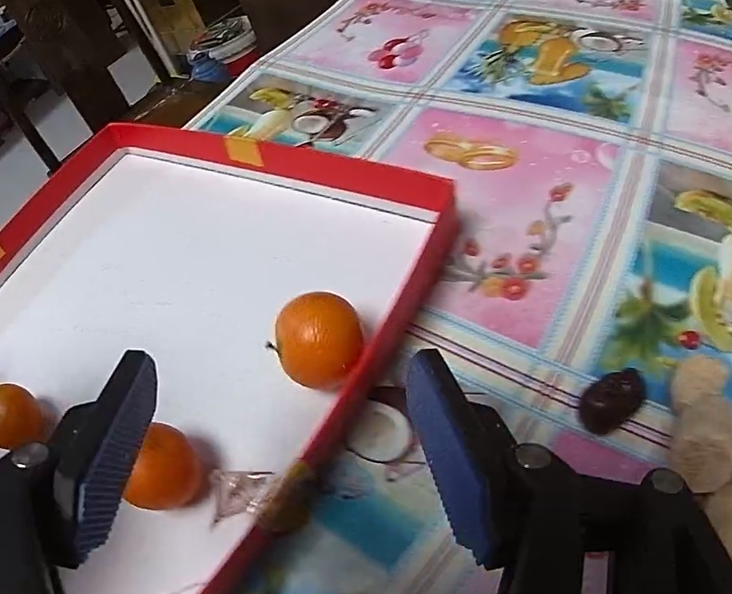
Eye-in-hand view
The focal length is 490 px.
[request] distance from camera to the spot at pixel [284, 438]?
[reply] 17.6 centimetres
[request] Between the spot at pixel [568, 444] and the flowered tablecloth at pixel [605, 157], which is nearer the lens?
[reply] the spot at pixel [568, 444]
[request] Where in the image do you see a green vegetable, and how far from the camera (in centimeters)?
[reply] not found
